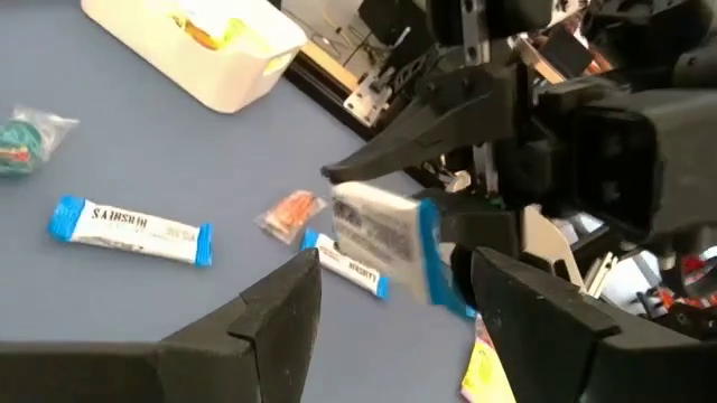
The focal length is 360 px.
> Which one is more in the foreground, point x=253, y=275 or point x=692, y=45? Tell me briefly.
That would be point x=692, y=45.
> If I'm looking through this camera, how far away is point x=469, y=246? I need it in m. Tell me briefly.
I'd say 0.162 m.
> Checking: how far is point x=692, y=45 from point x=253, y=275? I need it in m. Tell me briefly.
Somewhere around 0.298 m.
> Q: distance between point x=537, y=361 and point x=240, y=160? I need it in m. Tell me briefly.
I'd say 0.325 m.
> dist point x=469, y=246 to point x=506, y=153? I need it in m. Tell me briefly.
0.046 m or so.
